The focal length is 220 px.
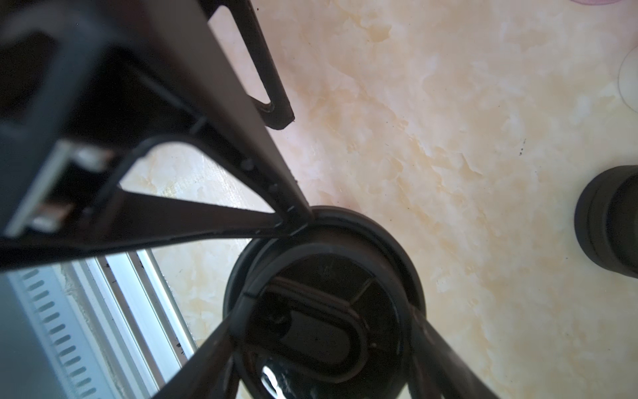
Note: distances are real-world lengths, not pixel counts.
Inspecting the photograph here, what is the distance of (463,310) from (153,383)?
0.987 ft

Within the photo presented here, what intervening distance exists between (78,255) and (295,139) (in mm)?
164

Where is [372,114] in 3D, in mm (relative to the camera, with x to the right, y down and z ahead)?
(45, -63, 201)

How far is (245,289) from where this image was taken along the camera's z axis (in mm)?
80

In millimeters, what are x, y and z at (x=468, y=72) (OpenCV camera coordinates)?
(129, -97, 198)

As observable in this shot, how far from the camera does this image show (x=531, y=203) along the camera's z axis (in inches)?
7.91

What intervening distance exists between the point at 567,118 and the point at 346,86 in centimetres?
19.8

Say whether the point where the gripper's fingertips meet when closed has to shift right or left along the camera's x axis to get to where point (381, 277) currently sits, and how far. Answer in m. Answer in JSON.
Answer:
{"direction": "right", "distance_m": 0.022}

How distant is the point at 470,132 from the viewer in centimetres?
20.0

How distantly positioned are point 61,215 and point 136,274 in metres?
0.214

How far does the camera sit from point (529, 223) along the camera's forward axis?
0.662 ft

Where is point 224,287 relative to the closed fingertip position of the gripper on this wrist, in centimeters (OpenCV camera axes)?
(-9.1, 3.5, 11.5)

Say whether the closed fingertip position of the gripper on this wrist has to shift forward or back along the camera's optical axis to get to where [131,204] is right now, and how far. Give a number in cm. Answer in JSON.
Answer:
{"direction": "back", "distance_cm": 3.1}

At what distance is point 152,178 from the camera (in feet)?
0.680

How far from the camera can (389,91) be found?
200mm

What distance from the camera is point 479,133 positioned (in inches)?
7.86

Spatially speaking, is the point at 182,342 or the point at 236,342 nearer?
the point at 236,342

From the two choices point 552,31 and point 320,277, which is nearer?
point 320,277

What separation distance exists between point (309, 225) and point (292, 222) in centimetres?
1.1

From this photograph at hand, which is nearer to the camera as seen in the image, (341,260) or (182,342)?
(341,260)

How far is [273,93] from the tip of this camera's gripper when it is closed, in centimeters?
11.0

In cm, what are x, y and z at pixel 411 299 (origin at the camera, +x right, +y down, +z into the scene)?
(3.7, 4.3, 9.3)

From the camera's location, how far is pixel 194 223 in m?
0.070

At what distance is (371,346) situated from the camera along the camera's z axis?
0.277 feet

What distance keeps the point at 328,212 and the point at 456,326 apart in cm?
19.8
